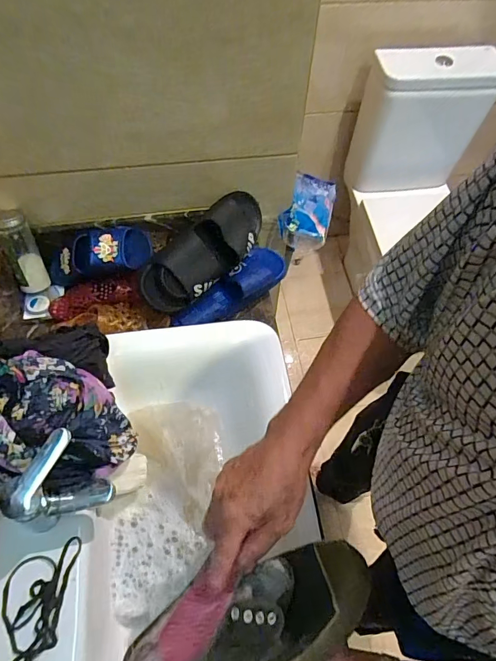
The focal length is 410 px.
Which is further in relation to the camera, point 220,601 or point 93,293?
point 93,293

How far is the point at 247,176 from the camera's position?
82.4cm

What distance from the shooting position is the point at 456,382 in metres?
0.297

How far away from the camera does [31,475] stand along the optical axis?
1.581ft

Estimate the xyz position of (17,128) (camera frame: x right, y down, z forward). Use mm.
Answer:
(-372, -326, 674)

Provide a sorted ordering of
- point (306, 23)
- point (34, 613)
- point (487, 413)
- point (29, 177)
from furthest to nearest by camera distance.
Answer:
point (29, 177), point (306, 23), point (34, 613), point (487, 413)

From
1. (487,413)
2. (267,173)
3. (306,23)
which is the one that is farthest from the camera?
(267,173)

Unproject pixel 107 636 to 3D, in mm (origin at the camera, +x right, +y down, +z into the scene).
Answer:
(-195, 426, 560)

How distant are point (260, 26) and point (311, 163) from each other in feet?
3.304

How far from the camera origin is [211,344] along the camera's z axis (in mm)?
714

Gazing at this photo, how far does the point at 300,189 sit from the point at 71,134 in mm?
526

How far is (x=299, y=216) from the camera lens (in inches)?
37.42

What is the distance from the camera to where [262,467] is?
40.8 centimetres

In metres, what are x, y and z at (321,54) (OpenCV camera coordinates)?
(0.211, -0.782, 1.181)

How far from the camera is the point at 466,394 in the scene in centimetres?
28.8

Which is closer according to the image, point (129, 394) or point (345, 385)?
point (345, 385)

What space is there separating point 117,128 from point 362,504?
4.089 feet

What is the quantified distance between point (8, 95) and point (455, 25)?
133.4 centimetres

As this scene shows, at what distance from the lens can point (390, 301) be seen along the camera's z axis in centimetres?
43.2

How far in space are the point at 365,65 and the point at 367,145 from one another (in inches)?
13.20

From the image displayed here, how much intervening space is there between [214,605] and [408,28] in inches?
61.14

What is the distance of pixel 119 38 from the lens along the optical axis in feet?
1.978

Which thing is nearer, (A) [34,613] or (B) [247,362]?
(A) [34,613]
